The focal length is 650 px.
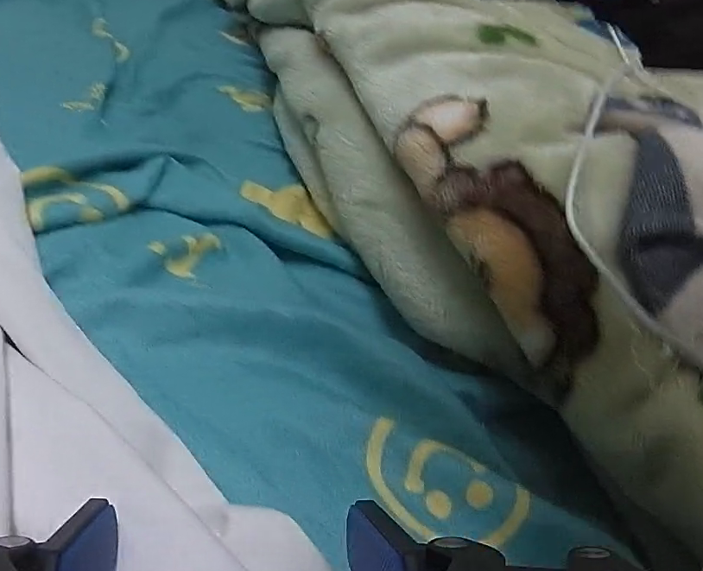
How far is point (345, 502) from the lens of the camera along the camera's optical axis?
0.250m

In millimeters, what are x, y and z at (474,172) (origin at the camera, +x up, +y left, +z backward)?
(58, -63, -322)

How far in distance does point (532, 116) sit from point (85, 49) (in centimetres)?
41.5

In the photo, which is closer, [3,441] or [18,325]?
[3,441]

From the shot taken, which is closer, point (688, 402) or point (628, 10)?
point (628, 10)

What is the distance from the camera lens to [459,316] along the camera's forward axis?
13.77 inches

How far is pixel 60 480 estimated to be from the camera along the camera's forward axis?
0.579 ft

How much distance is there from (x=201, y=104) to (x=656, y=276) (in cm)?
40.1

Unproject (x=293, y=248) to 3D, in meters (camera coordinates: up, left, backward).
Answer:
(0.022, 0.035, -0.390)

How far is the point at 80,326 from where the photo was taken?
0.252 meters

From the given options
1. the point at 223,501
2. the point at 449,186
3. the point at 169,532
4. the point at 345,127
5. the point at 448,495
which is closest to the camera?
the point at 169,532

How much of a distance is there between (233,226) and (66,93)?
0.658 ft

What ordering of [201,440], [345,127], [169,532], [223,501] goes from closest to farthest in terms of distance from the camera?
[169,532], [223,501], [201,440], [345,127]

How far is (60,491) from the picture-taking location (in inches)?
6.86

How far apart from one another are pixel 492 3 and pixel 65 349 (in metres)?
0.394

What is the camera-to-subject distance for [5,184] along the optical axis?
278 millimetres

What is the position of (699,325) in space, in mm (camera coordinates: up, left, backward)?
(-14, -172, -283)

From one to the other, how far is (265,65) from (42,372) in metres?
0.502

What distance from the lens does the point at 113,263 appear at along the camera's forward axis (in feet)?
0.972

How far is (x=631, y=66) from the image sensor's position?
43.8 cm

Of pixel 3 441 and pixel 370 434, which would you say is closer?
pixel 3 441

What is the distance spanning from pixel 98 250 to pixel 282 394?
118 millimetres

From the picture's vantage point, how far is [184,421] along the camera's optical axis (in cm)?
24.3
